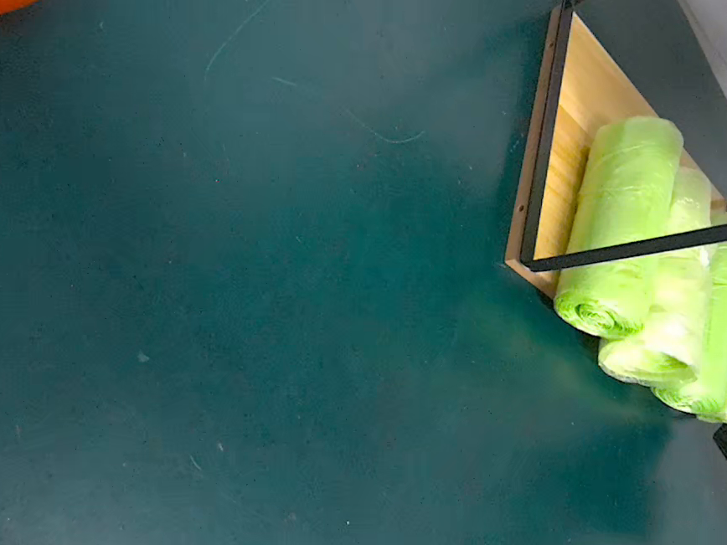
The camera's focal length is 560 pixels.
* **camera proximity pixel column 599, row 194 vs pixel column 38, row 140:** pixel column 38, row 140
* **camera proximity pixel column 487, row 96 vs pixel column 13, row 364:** pixel column 13, row 364
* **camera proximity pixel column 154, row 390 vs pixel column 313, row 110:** pixel column 154, row 390
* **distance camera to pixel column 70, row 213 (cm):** 20.5
